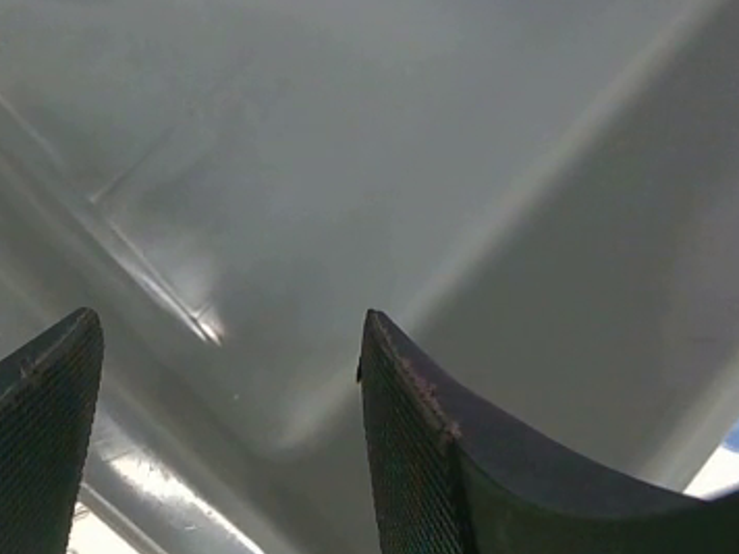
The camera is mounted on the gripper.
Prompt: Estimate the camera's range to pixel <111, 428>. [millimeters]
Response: Looks like 179 mm.

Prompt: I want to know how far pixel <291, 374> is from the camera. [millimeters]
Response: Looks like 374 mm.

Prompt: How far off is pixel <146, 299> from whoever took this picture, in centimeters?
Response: Approximately 32.2 cm.

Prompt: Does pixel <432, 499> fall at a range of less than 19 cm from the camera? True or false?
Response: true

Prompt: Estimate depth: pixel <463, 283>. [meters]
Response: It's roughly 0.414 m from the lens.

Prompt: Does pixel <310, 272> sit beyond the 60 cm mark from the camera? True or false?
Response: false

